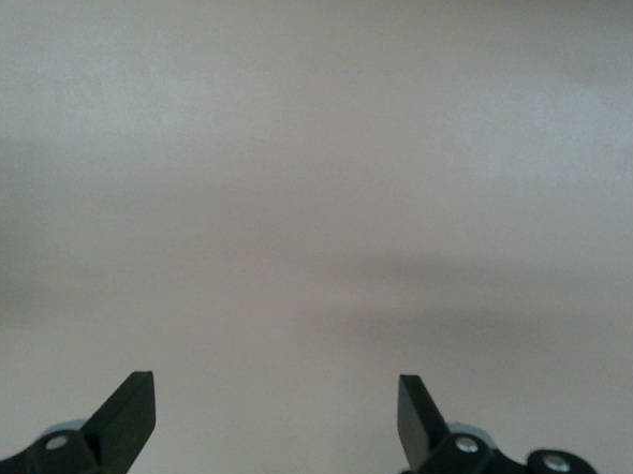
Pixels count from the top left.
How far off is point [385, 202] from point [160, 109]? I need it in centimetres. Approx. 30.8 centimetres
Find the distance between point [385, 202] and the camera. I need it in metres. Approx. 0.545 metres
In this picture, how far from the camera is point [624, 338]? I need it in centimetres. Approx. 59.5 centimetres
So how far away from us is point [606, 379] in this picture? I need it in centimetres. Approx. 60.3 centimetres
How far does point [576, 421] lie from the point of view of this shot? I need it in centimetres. Approx. 60.8 centimetres
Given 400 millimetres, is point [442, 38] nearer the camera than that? Nope
